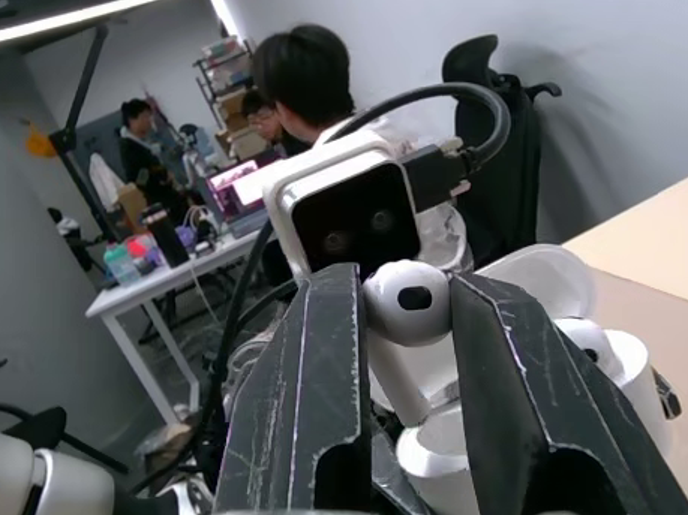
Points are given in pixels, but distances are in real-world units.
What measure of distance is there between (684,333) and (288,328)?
1.650 ft

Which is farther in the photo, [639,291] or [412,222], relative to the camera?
[639,291]

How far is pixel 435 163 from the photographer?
0.21 m

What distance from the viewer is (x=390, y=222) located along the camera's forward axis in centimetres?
20.3

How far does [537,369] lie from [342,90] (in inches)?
42.51

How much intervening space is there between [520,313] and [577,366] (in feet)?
0.04

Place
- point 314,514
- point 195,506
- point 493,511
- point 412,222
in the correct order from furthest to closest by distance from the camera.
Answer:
point 195,506
point 412,222
point 493,511
point 314,514

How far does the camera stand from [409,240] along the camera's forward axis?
206mm

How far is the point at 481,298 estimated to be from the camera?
85mm

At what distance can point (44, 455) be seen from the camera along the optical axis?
309 millimetres

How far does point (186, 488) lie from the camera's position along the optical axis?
349mm

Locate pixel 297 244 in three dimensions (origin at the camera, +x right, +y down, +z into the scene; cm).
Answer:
(-1.5, -0.4, 19.8)

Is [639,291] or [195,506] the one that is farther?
[639,291]

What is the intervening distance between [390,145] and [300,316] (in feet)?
0.43

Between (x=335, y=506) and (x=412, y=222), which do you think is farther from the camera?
(x=412, y=222)

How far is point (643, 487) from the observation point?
2.35 inches

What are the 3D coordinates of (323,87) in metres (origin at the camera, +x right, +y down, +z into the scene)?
(-0.038, -0.308, 1.073)

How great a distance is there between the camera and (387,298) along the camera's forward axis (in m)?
0.10

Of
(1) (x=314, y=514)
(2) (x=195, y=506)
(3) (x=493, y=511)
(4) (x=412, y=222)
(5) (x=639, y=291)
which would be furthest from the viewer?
(5) (x=639, y=291)

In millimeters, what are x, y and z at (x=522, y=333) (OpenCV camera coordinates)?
(22, 10, 74)

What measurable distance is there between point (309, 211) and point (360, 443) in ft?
0.45

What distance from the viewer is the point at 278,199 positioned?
0.650ft

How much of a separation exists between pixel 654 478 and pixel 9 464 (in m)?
0.30
